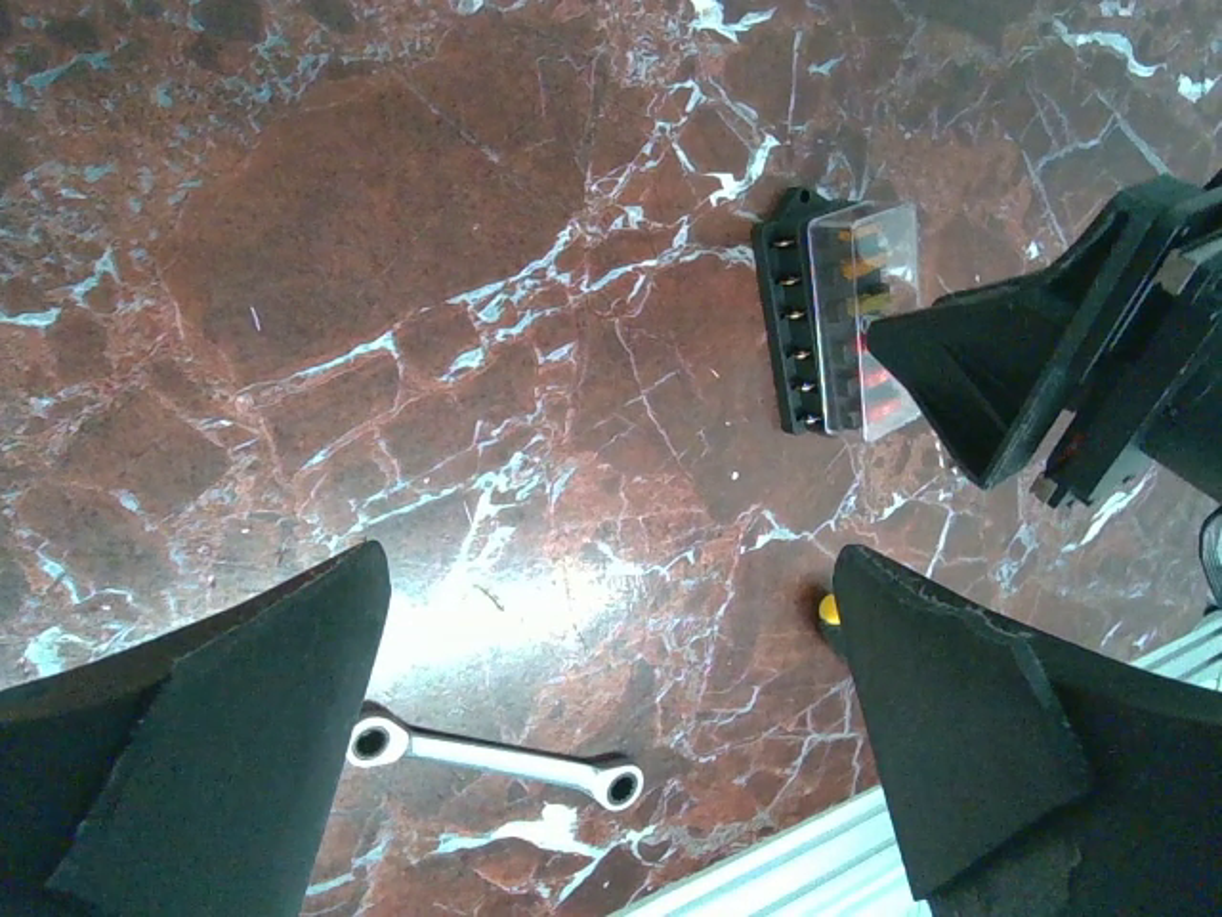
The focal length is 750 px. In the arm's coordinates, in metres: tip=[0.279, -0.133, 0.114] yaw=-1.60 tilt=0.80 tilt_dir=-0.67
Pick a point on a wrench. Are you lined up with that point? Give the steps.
Wrench: pixel (613, 782)
Going straight down, the gripper lands at: (403, 434)
Gap right in the image ≈ 0.076 m
Gap up in the image ≈ -0.161 m
Image right, in the arm's axes = (cos(yaw), sin(yaw)) = (cos(-1.60), sin(-1.60)) = (-0.029, -1.000)
Image up, in the arm's axes = (-sin(yaw), cos(yaw)) = (1.000, -0.029)
Move = gap right × image right + gap up × image up = 0.076 × (-0.029, -1.000) + (-0.161) × (1.000, -0.029) = (-0.163, -0.071) m
Goal = tip + move = (0.279, -0.133) + (-0.163, -0.071) = (0.116, -0.204) m
Distance to move = √((-0.163)² + (-0.071)²) = 0.178 m
Lined up (within 0.02 m)? 0.178 ≥ 0.02, so no
